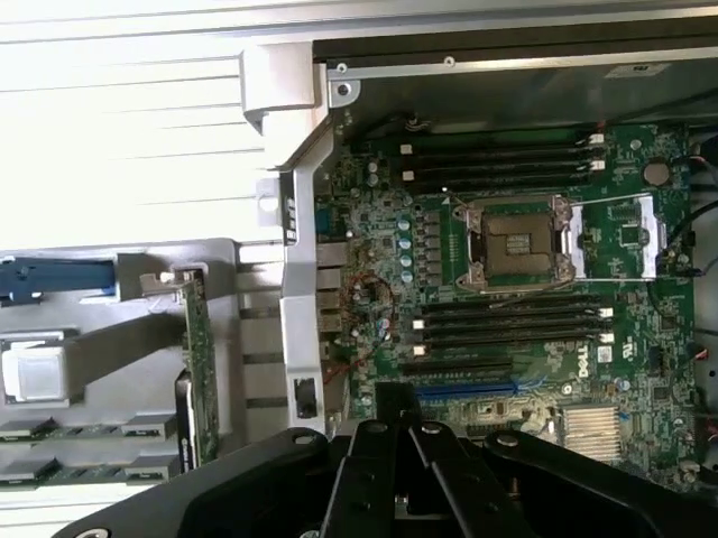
[INFO] depth at the spot at pixel <166, 414>: 37.5 centimetres.
[INFO] the spot at pixel <498, 280> depth estimate: 35.7 centimetres.
[INFO] 3D distance between the spot at pixel <531, 109> and the spot at pixel <247, 29>: 24.2 centimetres.
